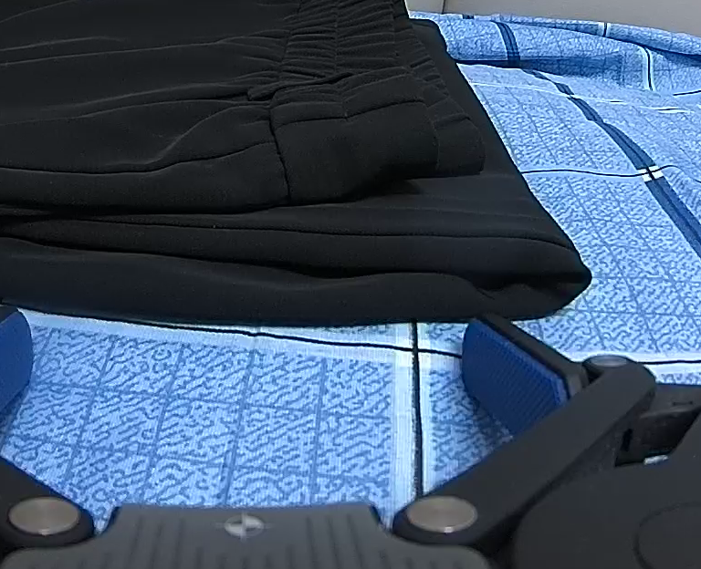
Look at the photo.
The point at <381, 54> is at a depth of 227 millimetres.
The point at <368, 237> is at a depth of 158 millimetres.
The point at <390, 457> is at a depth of 128 millimetres.
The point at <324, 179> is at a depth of 169 millimetres.
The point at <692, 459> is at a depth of 68 millimetres.
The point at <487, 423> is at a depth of 137 millimetres.
